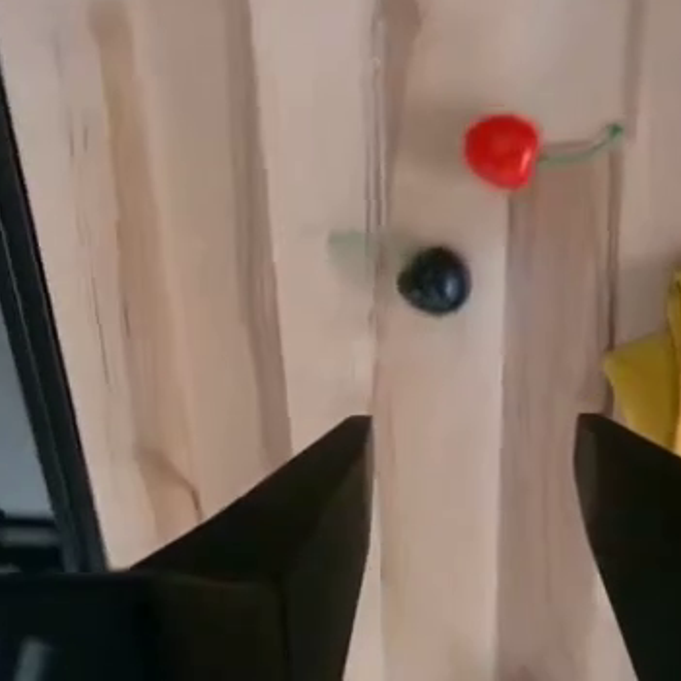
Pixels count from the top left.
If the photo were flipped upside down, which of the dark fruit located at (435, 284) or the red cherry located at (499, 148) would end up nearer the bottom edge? the red cherry
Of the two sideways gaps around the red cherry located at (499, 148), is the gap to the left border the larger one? yes
